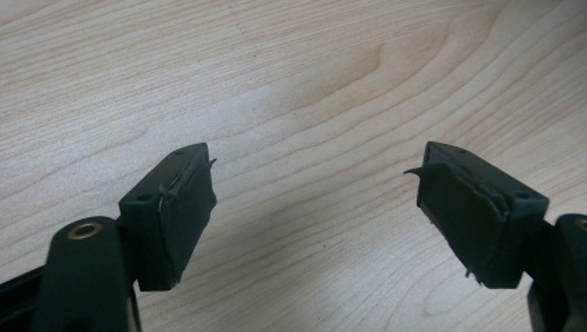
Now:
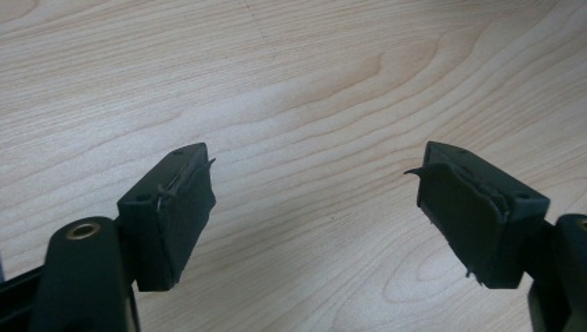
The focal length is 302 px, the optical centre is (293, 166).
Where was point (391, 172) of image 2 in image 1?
[393, 187]
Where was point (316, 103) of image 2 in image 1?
[305, 109]
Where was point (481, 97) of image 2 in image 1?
[499, 91]
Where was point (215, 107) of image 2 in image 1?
[186, 120]
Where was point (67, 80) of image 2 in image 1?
[12, 99]
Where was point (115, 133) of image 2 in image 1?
[71, 158]
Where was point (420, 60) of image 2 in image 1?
[427, 50]
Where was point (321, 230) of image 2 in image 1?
[312, 261]
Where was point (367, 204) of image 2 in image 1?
[366, 226]
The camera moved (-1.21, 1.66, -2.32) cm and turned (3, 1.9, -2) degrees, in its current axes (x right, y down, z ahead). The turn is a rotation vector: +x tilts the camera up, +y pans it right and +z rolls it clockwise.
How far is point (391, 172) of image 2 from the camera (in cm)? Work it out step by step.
Same point in image 1: (393, 187)
Lens distortion: small
Without the rotation = (393, 187) rotated by (-3, -1.9, 2) degrees = (381, 206)
Disparity in y = 206 - 172 = 34 px
Pixels from centre = 206 - 166 = 40 px
Depth = (focal length · move down - pixels from centre · move ahead) / disparity = (302 · 1.66 - 40 · (-2.32)) / 34 = (501.32 - (-92.8)) / 34 = 594.12 / 34 = 17.5 cm
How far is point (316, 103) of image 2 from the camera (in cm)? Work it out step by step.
Same point in image 1: (305, 109)
Lens distortion: small
Without the rotation = (305, 109) rotated by (-3, -1.9, 2) degrees = (297, 126)
Disparity in y = 126 - 103 = 23 px
Pixels from centre = 126 - 166 = -40 px
Depth = (focal length · move down - pixels from centre · move ahead) / disparity = (302 · 1.66 - (-40) · (-2.32)) / 23 = (501.32 - 92.8) / 23 = 408.52 / 23 = 17.8 cm
